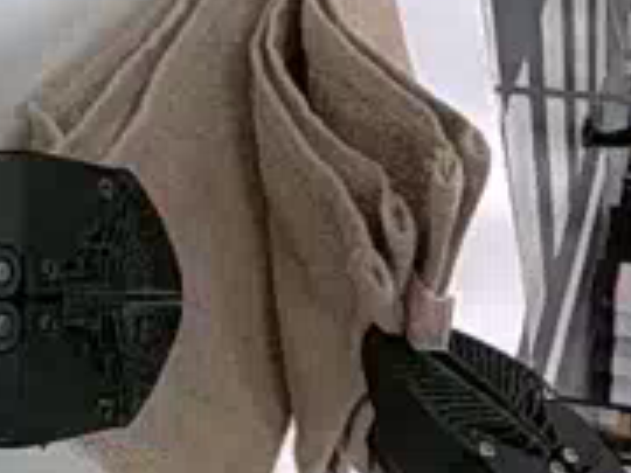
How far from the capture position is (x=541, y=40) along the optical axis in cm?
430.5

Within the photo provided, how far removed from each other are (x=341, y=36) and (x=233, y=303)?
91 mm

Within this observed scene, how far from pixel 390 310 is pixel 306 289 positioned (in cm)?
3.5

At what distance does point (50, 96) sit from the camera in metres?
0.22

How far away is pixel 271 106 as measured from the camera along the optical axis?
0.775 feet

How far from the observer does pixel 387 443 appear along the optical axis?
0.737 feet

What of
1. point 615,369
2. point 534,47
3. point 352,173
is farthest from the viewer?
point 615,369

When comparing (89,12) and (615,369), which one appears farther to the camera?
(615,369)

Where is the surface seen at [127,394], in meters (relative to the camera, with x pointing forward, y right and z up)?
(0.177, -0.041, -0.036)

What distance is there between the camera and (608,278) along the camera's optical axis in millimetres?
7805

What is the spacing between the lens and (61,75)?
0.745 feet

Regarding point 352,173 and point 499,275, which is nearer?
point 352,173

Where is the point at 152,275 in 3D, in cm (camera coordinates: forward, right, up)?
(18.5, -3.7, -0.9)

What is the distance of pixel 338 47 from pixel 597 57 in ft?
21.01

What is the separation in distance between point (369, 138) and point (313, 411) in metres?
0.10

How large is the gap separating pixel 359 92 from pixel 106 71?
0.235 feet

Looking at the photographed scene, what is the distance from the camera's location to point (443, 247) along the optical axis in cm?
22.5

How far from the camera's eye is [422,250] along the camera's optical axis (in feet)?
0.75

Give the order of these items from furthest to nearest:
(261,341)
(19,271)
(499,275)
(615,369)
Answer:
(615,369) > (499,275) > (261,341) > (19,271)

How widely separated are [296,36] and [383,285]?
86 millimetres

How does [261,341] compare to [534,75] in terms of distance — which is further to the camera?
[534,75]

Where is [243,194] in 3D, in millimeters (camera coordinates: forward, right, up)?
(254, -22, 13)

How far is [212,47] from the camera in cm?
24.6
